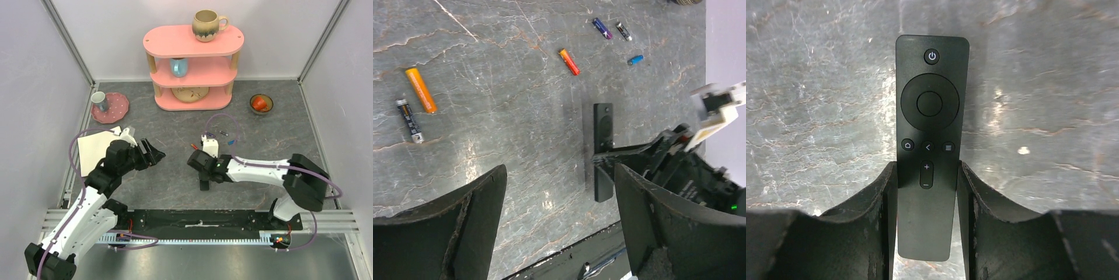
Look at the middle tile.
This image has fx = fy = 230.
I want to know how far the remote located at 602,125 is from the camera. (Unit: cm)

33.3 cm

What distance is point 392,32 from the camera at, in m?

0.207 m

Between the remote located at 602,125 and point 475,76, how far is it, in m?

0.182 m

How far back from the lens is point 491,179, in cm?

11.9 cm

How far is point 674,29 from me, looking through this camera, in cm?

55.5 cm

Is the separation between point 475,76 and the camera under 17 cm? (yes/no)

no

